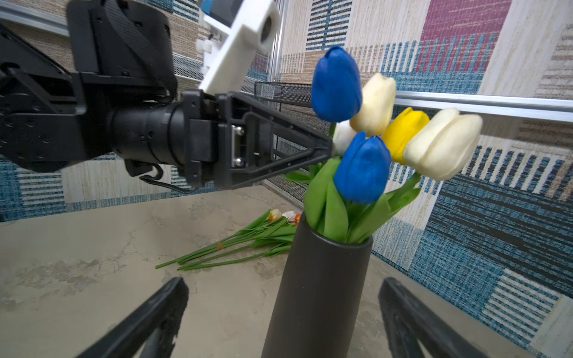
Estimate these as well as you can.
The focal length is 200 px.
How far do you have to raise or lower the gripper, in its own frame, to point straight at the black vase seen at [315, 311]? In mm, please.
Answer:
Down: 96 mm
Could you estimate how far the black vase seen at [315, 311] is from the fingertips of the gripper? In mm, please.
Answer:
113 mm
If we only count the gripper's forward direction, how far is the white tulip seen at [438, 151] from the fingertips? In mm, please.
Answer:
54 mm
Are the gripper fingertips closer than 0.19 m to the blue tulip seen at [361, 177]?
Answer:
Yes
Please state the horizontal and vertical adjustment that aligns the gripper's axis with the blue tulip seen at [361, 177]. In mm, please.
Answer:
Right: 54 mm, up: 26 mm
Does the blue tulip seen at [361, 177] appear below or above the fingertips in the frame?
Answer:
Above
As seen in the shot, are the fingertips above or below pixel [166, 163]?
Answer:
Below
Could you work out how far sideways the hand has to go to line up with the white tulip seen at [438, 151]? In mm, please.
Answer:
Right: 97 mm
